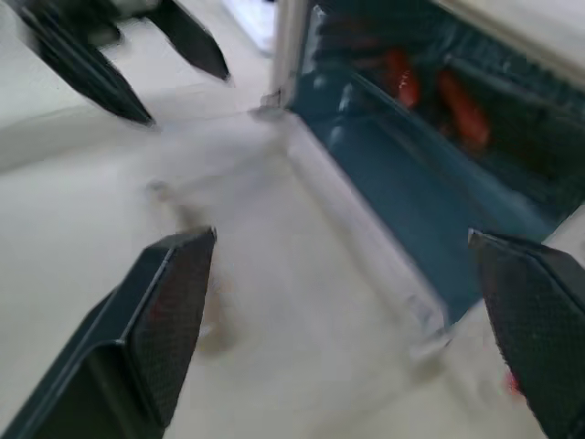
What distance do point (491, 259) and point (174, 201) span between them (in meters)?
0.26

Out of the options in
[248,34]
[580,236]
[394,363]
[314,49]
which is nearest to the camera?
[580,236]

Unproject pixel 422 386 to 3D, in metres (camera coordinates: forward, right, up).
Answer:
(0.223, 0.084, -0.104)

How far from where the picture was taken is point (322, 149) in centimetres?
33.2

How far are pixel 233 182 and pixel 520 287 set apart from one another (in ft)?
0.90

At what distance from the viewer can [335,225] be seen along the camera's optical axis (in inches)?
11.83

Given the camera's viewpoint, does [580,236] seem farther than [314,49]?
No

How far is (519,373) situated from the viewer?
0.08m

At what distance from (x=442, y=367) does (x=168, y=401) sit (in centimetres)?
21.0

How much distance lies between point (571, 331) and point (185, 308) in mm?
74

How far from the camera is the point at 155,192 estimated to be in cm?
30.5

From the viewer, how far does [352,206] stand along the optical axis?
29.0 cm

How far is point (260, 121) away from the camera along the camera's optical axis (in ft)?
1.30

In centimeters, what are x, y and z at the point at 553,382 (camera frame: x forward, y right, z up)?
(6.8, 5.1, -3.1)

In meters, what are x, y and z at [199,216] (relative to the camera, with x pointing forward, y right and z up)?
(0.294, -0.072, 0.002)

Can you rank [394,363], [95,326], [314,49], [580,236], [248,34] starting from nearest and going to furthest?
[95,326], [580,236], [394,363], [314,49], [248,34]

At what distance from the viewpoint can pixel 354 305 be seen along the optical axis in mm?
254

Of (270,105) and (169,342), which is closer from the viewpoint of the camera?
(169,342)

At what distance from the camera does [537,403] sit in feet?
0.24

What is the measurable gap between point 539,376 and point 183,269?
76 mm

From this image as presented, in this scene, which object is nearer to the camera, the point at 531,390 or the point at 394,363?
the point at 531,390

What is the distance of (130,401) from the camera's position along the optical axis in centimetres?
6.2

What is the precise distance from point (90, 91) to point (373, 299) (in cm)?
21.8
